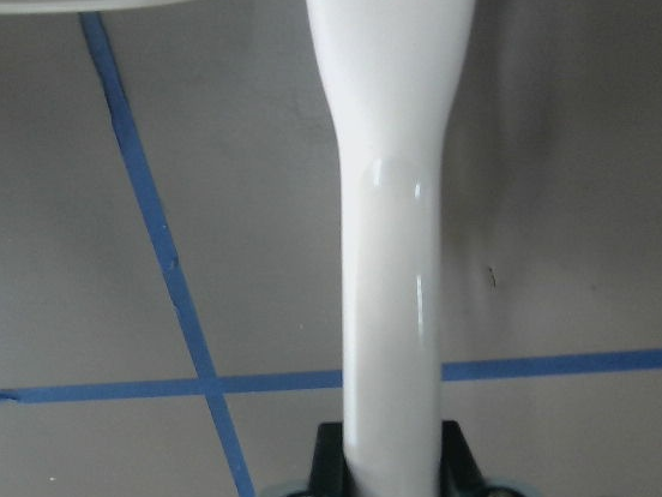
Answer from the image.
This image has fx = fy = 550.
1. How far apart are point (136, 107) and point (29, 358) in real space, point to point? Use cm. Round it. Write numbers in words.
Fifteen centimetres.
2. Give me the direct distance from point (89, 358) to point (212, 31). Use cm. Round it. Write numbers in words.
Seventeen centimetres.
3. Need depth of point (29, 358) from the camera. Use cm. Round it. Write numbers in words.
Twenty-nine centimetres.
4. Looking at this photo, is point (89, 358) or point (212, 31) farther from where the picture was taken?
Point (89, 358).
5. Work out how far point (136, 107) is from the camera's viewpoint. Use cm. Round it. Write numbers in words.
Twenty-two centimetres.
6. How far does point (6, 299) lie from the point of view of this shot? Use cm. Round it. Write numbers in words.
Twenty-seven centimetres.
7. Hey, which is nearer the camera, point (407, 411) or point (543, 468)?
Point (407, 411).
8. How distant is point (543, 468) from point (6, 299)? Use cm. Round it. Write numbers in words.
Twenty-seven centimetres.
